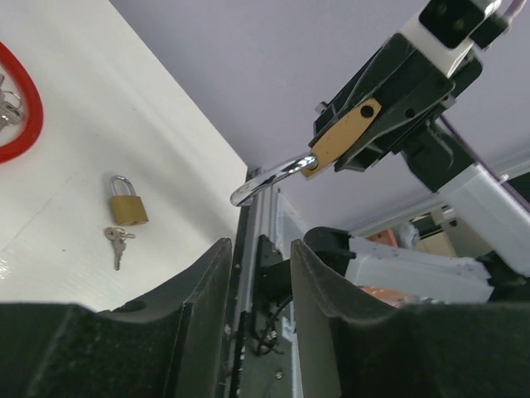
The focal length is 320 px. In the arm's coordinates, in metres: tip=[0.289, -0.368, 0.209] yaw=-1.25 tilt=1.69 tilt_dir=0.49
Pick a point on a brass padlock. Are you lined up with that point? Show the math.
Brass padlock: at (127, 207)
Spot straight below the gripper: (27, 360)
Error right in the picture ≈ 0.006 m
Error up in the picture ≈ 0.159 m
Picture right, in the arm's axes = (cos(yaw), sin(yaw)) = (cos(-1.25), sin(-1.25)) = (0.315, -0.949)
Picture up, in the arm's axes = (-sin(yaw), cos(yaw)) = (0.949, 0.315)
Move = error right × picture right + error up × picture up = 0.006 × (0.315, -0.949) + 0.159 × (0.949, 0.315) = (0.153, 0.044) m
Target = tip + move = (0.289, -0.368) + (0.153, 0.044) = (0.442, -0.324) m
Length of the move = √(0.153² + 0.044²) = 0.159 m
Lined up (within 0.02 m)? 0.159 ≥ 0.02, so no
